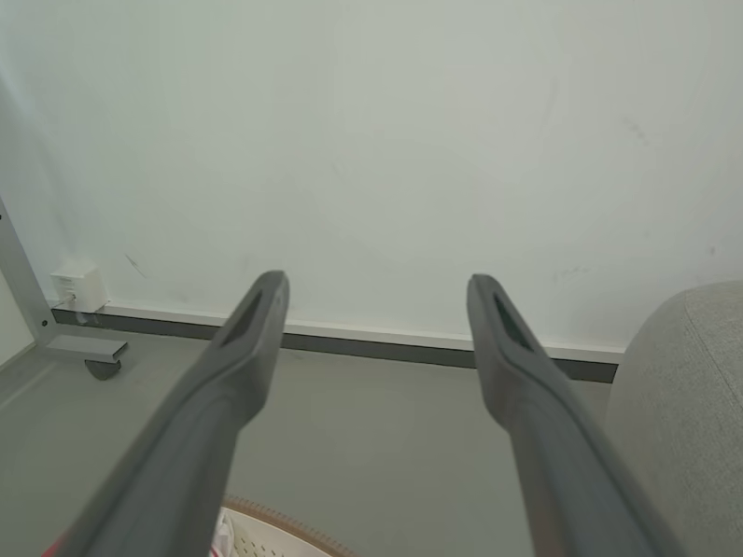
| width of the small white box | 98 mm |
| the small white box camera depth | 936 mm |
